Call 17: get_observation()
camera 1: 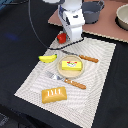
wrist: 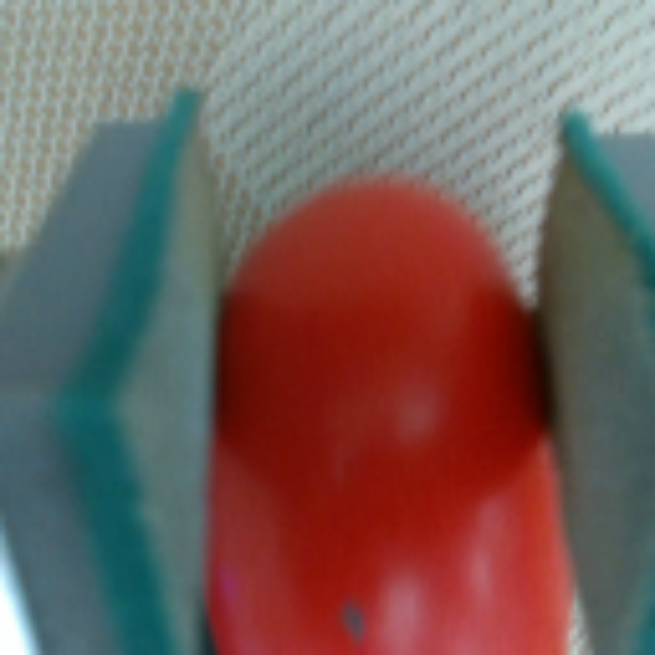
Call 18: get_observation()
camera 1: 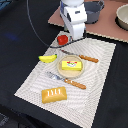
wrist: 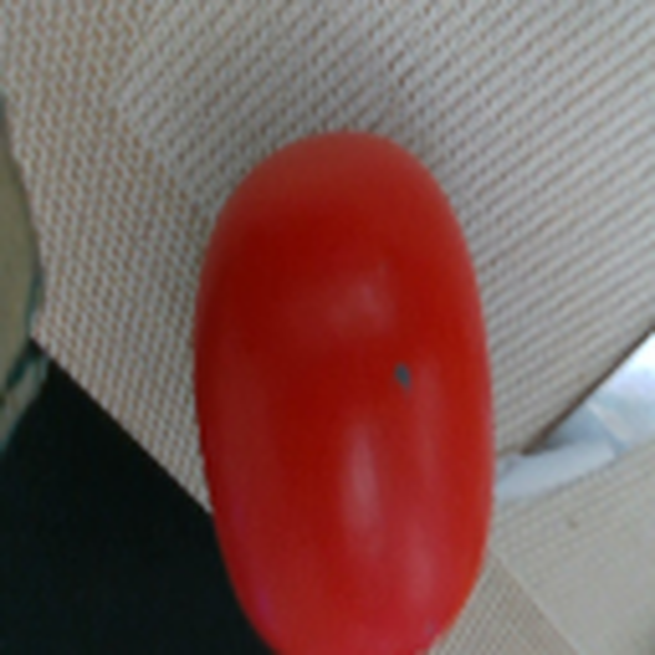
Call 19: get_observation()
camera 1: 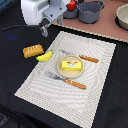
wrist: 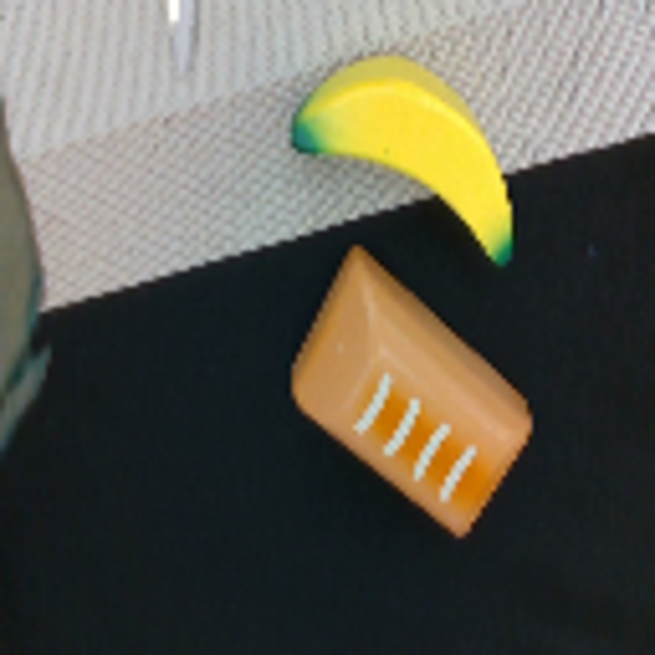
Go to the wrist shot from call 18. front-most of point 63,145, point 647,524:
point 63,145
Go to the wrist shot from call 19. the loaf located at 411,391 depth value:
22.2 cm
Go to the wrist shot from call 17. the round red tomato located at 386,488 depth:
6.7 cm
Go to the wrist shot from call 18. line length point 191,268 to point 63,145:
2.6 cm
